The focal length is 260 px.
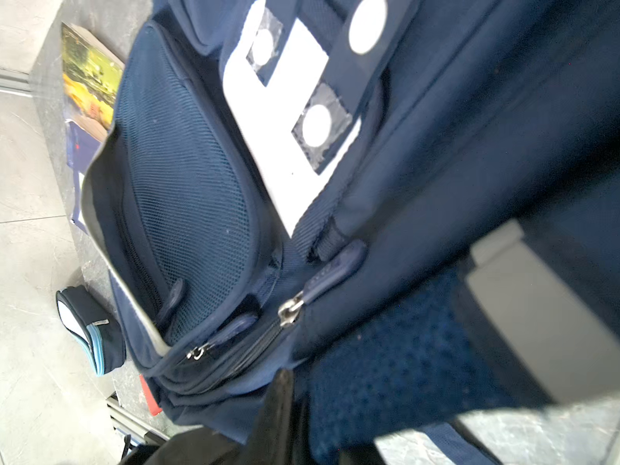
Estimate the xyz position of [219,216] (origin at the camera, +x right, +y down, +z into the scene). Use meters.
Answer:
(-0.046, -0.008, 0.134)

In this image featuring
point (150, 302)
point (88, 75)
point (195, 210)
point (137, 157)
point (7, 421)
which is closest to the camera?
point (195, 210)

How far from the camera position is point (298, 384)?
8.4cm

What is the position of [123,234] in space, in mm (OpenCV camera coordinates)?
(-139, 2, 195)

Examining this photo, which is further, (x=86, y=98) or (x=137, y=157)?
(x=86, y=98)

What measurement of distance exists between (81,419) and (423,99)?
916 millimetres

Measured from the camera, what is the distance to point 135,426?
574mm

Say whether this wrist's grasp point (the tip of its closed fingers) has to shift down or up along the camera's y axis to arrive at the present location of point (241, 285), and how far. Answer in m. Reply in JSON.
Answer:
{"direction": "up", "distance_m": 0.027}

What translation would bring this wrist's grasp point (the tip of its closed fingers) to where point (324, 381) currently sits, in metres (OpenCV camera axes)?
(0.004, -0.015, -0.028)

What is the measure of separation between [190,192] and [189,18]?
0.108 m

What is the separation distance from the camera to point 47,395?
58.2cm

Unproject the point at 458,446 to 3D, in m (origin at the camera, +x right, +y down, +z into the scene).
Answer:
(0.111, 0.150, 0.193)

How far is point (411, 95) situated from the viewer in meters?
0.062

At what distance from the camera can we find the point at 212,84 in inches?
6.17

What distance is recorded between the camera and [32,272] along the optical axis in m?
0.587

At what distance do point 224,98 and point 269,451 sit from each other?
0.494 ft

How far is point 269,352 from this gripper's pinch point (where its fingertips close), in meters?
0.030

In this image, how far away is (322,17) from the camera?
0.311ft

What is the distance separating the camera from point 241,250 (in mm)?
124

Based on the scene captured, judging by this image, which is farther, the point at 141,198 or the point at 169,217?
the point at 141,198

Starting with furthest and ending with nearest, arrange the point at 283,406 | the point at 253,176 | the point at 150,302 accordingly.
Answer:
the point at 150,302 → the point at 253,176 → the point at 283,406

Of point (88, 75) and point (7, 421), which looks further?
point (7, 421)

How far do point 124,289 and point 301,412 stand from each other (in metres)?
0.159

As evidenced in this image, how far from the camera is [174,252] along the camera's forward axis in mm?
164

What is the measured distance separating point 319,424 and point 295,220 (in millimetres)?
68

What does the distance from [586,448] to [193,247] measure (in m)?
0.257

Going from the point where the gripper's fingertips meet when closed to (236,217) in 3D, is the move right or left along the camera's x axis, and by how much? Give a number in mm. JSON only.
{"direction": "left", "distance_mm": 35}
